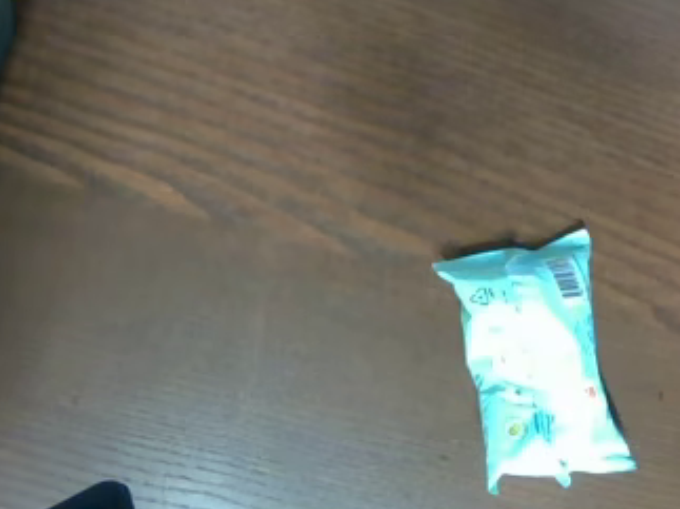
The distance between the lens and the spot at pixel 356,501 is 347 mm.
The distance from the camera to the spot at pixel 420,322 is 355 mm.
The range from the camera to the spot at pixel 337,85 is 366 mm.
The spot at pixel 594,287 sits 356 mm from the camera.
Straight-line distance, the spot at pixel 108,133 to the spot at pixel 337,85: 116 mm.
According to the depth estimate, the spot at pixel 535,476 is 348 mm from the camera.
